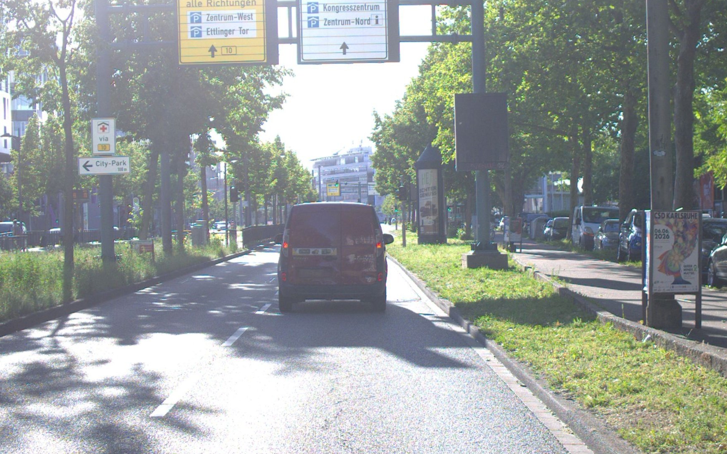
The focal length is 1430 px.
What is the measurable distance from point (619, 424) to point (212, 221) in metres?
46.5

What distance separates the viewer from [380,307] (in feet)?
74.5

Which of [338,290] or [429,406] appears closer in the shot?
[429,406]

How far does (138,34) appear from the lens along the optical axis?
38179 millimetres

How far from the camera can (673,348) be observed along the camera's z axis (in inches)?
524

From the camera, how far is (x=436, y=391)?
1253 centimetres

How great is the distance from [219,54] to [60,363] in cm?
2071

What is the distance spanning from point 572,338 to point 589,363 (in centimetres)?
279

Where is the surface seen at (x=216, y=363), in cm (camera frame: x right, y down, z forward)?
(-155, 143, 1504)

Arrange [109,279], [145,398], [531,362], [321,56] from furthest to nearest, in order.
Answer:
[321,56] → [109,279] → [531,362] → [145,398]

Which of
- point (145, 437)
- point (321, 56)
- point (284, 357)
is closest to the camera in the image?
point (145, 437)

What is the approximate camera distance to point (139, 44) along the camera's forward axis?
3673 centimetres

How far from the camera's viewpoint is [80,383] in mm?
13433

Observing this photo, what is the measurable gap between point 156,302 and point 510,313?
28.1ft

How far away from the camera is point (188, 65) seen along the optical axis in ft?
135

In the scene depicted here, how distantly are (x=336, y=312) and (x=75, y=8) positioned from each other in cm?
1159

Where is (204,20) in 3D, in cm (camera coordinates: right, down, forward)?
(-392, -505, 3518)

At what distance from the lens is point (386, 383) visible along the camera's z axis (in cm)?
1322

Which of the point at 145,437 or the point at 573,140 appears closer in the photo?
the point at 145,437

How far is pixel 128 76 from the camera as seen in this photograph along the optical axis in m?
36.9

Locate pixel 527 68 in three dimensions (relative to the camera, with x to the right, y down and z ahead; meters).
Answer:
(4.74, -4.57, 41.30)

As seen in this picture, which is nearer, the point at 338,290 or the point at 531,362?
the point at 531,362

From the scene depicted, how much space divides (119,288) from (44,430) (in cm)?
1712
